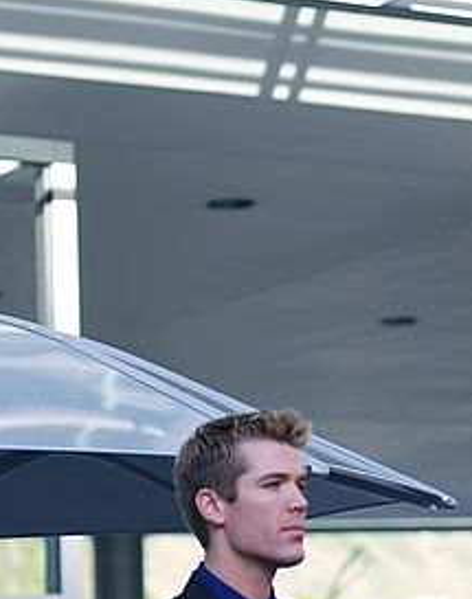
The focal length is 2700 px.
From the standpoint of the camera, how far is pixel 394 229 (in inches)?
477

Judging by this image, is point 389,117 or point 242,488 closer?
point 242,488

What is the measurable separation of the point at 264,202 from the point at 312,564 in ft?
104

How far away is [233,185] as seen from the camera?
11.1 meters

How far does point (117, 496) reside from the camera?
614 centimetres

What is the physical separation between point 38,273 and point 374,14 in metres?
1.54

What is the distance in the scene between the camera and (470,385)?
17830 mm

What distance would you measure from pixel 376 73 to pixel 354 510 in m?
3.87

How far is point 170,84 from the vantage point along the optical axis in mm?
9163

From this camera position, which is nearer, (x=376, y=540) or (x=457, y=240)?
(x=457, y=240)

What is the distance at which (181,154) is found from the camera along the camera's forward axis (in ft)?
34.2

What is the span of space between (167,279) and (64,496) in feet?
24.7

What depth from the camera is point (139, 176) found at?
1090 centimetres

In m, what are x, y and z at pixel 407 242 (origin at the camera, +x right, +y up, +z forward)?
(0.79, 0.26, 12.47)

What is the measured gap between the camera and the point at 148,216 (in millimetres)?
11890

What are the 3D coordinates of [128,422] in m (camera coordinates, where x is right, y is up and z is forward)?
(-0.20, -0.23, 5.02)

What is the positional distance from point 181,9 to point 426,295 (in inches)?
210

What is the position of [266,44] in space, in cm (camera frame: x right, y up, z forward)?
(10, 87, 918)

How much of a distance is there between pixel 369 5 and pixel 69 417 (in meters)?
4.09

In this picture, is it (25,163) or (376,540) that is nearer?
(25,163)

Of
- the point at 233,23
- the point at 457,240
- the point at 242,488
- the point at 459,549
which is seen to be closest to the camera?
the point at 242,488

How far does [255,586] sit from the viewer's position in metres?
4.55

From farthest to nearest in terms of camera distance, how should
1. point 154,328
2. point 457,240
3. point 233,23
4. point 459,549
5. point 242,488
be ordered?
1. point 459,549
2. point 154,328
3. point 457,240
4. point 233,23
5. point 242,488
